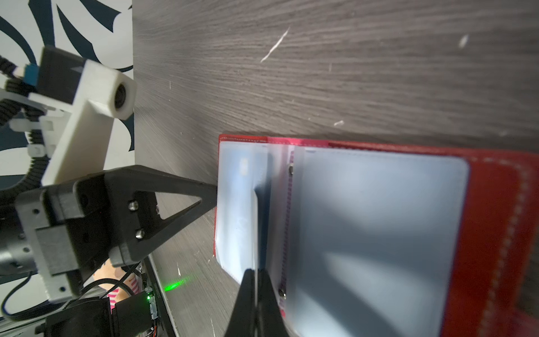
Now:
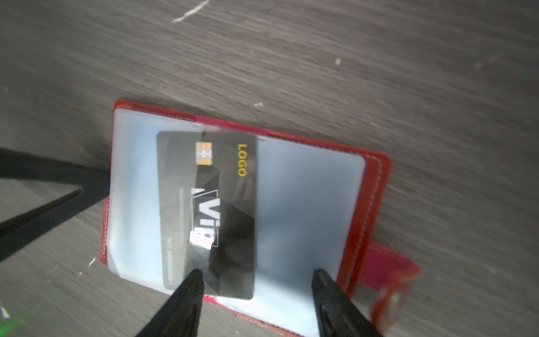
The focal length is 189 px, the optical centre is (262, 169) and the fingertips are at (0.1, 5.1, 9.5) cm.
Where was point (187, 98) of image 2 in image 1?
[271, 125]
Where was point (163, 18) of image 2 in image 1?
[255, 60]
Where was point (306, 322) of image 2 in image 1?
out of view
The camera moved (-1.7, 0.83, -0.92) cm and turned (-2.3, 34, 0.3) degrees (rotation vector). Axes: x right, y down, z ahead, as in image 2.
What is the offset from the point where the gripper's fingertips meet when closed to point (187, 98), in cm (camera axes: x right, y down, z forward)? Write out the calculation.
In image 1: (271, 125)
Lens distortion: small
Without the rotation = (271, 125) rotated by (2.3, -34, -0.3) degrees = (146, 109)
Disparity in x = 146 - 187 = -41 px
Pixels from centre = 146 - 262 = -116 px
Depth = (focal length * move right - pixels from centre * move ahead) / disparity = (189 * (-1.7) - (-116) * (-0.92)) / (-41) = (-321.3 - 106.72) / (-41) = -428.02 / (-41) = 10.4 cm
Right of the camera ≈ -4.2 cm
Down from the camera ≈ -3.6 cm
Offset = (right, down, depth) - fingertips = (-4.2, -3.6, 10.4) - (0.1, 5.1, 9.5) = (-4.3, -8.7, 0.9) cm
Would closing now pinch that exact spot? no
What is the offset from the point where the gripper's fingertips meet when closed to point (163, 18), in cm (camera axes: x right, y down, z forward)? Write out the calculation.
In image 1: (255, 60)
Lens distortion: small
Without the rotation = (255, 60) rotated by (2.3, -34, -0.3) degrees = (121, 22)
Disparity in x = 121 - 163 = -42 px
Pixels from centre = 121 - 262 = -141 px
Depth = (focal length * move right - pixels from centre * move ahead) / disparity = (189 * (-1.7) - (-141) * (-0.92)) / (-42) = (-321.3 - 129.72) / (-42) = -451.02 / (-42) = 10.7 cm
Right of the camera ≈ -5.6 cm
Down from the camera ≈ -8.0 cm
Offset = (right, down, depth) - fingertips = (-5.6, -8.0, 10.7) - (0.1, 5.1, 9.5) = (-5.7, -13.1, 1.2) cm
Would closing now pinch that exact spot? no
